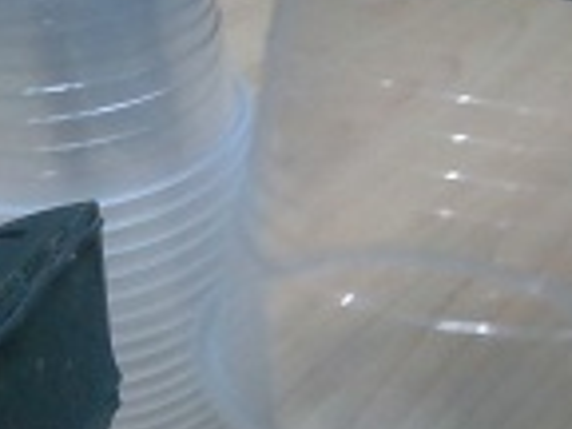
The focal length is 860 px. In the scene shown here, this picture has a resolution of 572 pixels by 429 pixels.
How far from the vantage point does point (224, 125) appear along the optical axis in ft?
0.546

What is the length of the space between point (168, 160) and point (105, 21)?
27 millimetres

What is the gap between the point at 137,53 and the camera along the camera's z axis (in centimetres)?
14.6

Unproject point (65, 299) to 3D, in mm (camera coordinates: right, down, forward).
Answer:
(-22, 9, 90)

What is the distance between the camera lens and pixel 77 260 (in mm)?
93

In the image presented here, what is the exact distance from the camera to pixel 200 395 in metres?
0.187

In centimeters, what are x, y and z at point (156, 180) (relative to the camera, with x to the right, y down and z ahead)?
(-2.2, -0.6, 15.6)

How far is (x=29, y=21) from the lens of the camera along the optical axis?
0.450 ft

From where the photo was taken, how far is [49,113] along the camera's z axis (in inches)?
5.66

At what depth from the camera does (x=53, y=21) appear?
0.138m

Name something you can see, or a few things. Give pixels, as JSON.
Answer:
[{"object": "single upturned clear plastic cup", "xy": [474, 188]}]

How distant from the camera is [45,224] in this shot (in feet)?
0.316
